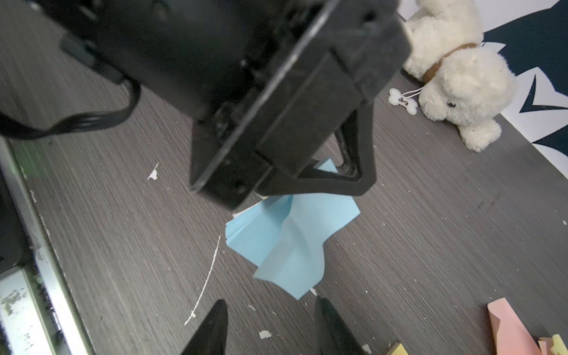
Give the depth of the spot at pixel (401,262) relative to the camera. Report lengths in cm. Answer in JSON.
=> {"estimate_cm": 26.8}
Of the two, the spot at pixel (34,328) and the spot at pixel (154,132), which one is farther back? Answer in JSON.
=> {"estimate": "spot at pixel (154,132)"}
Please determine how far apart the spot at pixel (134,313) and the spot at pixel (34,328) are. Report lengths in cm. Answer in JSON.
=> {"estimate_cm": 6.9}
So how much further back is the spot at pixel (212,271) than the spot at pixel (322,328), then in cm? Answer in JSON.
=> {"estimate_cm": 13.0}
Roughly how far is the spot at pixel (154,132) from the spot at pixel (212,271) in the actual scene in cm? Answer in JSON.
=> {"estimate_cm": 16.4}
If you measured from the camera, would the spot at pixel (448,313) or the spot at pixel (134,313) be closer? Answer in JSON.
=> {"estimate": "spot at pixel (134,313)"}
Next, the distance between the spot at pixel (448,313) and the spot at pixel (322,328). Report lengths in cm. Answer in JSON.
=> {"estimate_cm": 26.4}
